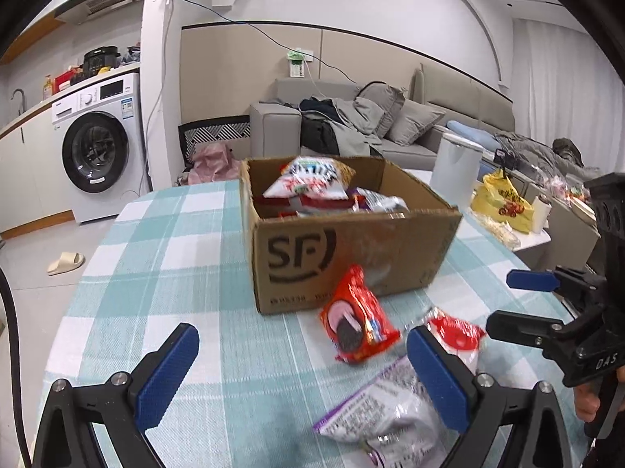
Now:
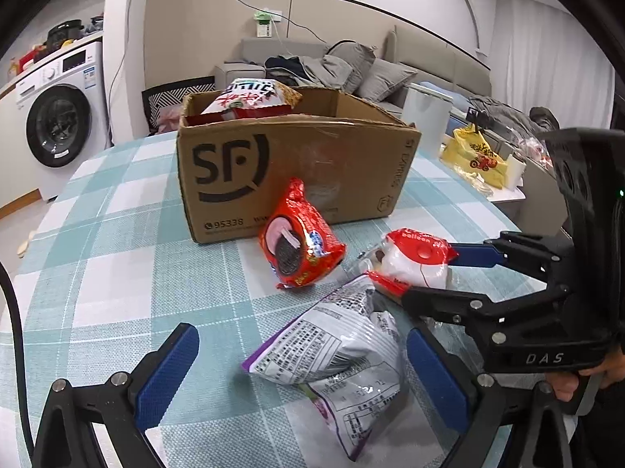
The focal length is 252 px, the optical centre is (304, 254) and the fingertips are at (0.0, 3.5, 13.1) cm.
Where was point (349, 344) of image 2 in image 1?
[403, 415]
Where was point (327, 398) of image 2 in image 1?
[380, 451]
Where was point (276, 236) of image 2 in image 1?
[338, 317]
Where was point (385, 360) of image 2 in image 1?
[427, 425]
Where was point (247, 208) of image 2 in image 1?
[310, 287]
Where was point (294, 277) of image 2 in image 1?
[353, 353]
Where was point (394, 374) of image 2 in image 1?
[432, 434]
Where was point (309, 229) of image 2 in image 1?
[368, 315]
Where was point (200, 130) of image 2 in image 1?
[277, 225]
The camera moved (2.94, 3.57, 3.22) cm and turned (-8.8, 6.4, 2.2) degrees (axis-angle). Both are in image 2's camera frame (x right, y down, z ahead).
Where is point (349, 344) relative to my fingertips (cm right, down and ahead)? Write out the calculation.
In image 1: (403, 415)
Lens distortion: too large to triangulate
Estimated depth: about 12.4 cm
Right of the camera: about 2.4 cm
Down from the camera: about 4.7 cm
Offset = (right, down, depth) - fingertips = (2.4, 4.7, 12.4) - (0.0, 3.5, 13.1) = (2.4, 1.2, -0.7) cm
If I closed now, would that point be between the fingertips? maybe
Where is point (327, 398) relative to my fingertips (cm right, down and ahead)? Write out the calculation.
In image 1: (380, 451)
Lens distortion: too large to triangulate
Estimated depth: about 12.1 cm
Right of the camera: about 1.3 cm
Down from the camera: about 7.9 cm
Offset = (right, down, depth) - fingertips = (1.3, 7.9, 12.1) - (0.0, 3.5, 13.1) = (1.3, 4.4, -1.0) cm
If I closed now, would that point be between the fingertips? no
